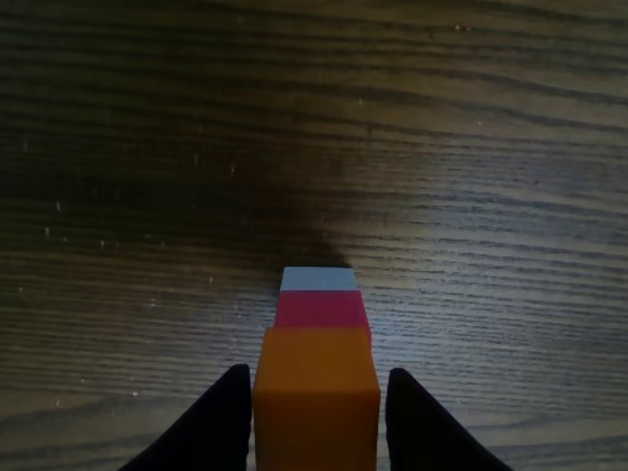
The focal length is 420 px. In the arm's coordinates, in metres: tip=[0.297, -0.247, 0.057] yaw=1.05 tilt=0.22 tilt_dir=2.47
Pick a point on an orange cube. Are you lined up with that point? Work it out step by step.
Orange cube: at (315, 412)
Spot straight below the gripper: (314, 392)
Error right in the image ~ 0.000 m
Error up in the image ~ 0.002 m
Image right, in the arm's axes = (cos(yaw), sin(yaw)) = (cos(1.05), sin(1.05)) = (0.498, 0.867)
Image up, in the arm's axes = (-sin(yaw), cos(yaw)) = (-0.867, 0.498)
Move = error right * image right + error up * image up = 0.000 * (0.498, 0.867) + 0.002 * (-0.867, 0.498) = (-0.002, 0.001) m
New position = tip + move = (0.297, -0.247) + (-0.002, 0.001) = (0.295, -0.246) m
Distance to move = sqrt((-0.002)**2 + 0.001**2) = 0.002 m
Lined up (within 0.02 m)? 0.002 < 0.02, so yes
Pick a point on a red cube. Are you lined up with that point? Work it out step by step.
Red cube: at (322, 310)
Spot straight below the gripper: (314, 392)
Error right in the image ~ 0.003 m
Error up in the image ~ 0.010 m
Image right, in the arm's axes = (cos(yaw), sin(yaw)) = (cos(1.05), sin(1.05)) = (0.498, 0.867)
Image up, in the arm's axes = (-sin(yaw), cos(yaw)) = (-0.867, 0.498)
Move = error right * image right + error up * image up = 0.003 * (0.498, 0.867) + 0.010 * (-0.867, 0.498) = (-0.007, 0.008) m
New position = tip + move = (0.297, -0.247) + (-0.007, 0.008) = (0.290, -0.239) m
Distance to move = sqrt((-0.007)**2 + 0.008**2) = 0.011 m
Lined up (within 0.02 m)? 0.011 < 0.02, so yes
